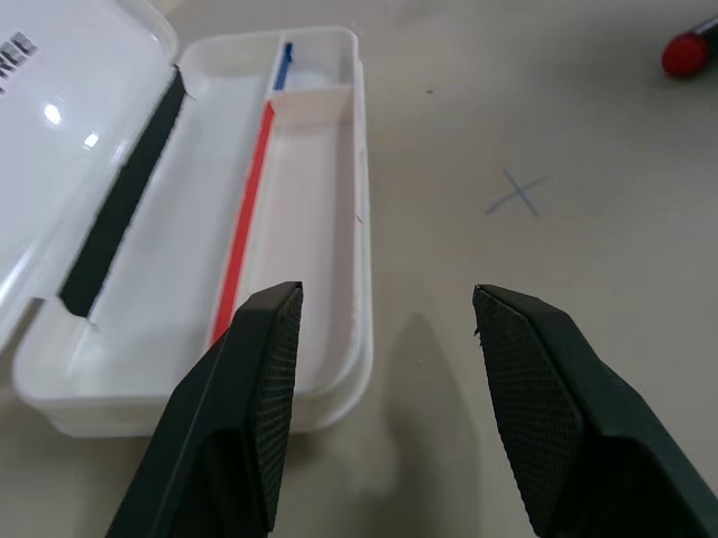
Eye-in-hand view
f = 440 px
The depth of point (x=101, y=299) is 14.5 centimetres.
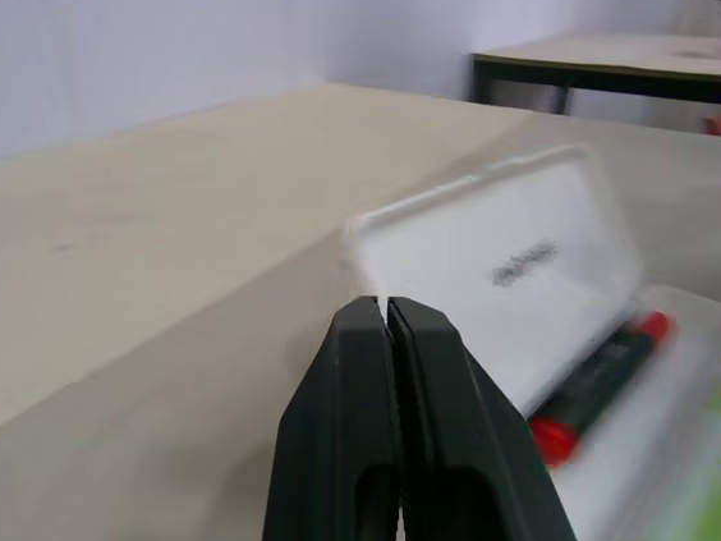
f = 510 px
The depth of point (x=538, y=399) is 19.2 centimetres.
